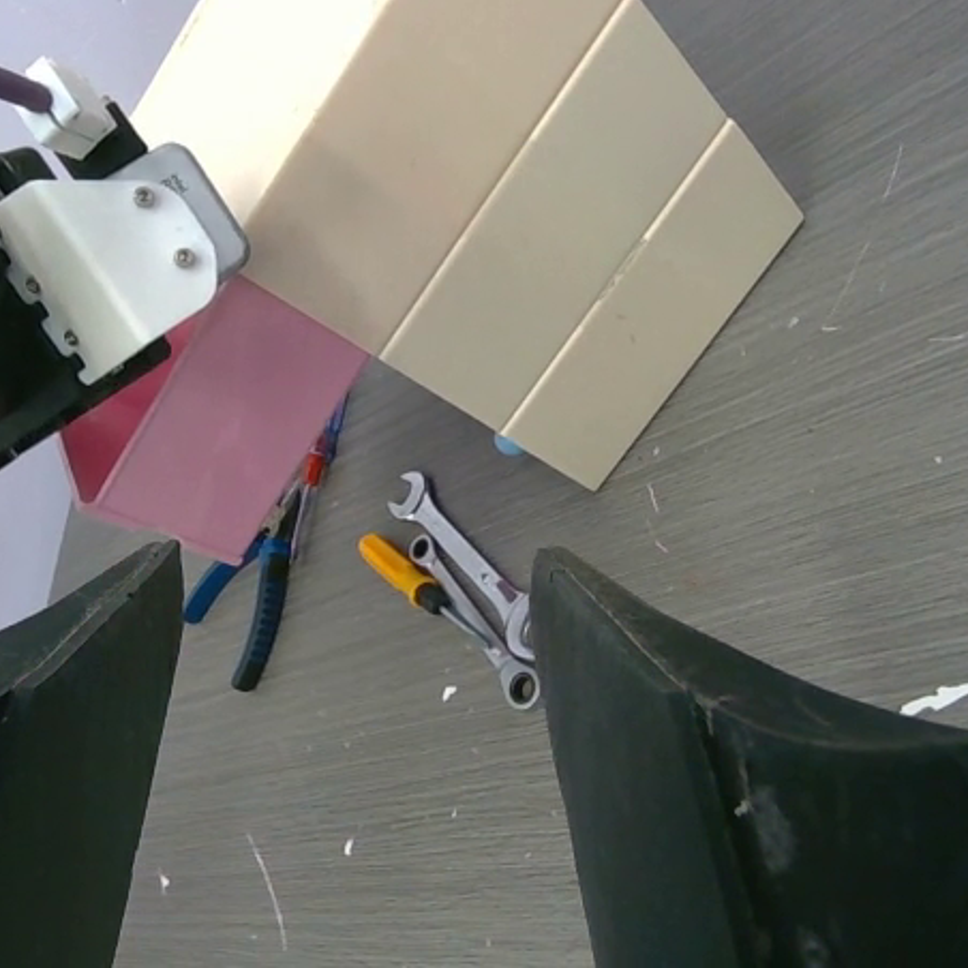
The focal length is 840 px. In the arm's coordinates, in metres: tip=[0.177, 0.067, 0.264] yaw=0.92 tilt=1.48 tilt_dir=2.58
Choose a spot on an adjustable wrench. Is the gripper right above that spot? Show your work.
Adjustable wrench: pixel (416, 508)
Spot straight below the gripper: (881, 782)
Error right in the image ≈ -0.213 m
Error up in the image ≈ 0.197 m
Image right, in the arm's axes = (cos(yaw), sin(yaw)) = (cos(0.92), sin(0.92)) = (0.606, 0.796)
Image up, in the arm's axes = (-sin(yaw), cos(yaw)) = (-0.796, 0.606)
Move = error right · image right + error up · image up = -0.213 · (0.606, 0.796) + 0.197 · (-0.796, 0.606) = (-0.286, -0.050) m
New position = tip + move = (0.177, 0.067) + (-0.286, -0.050) = (-0.109, 0.017) m
Length of the move = √((-0.286)² + (-0.050)²) = 0.290 m
Lined up (within 0.02 m)? 0.290 ≥ 0.02, so no
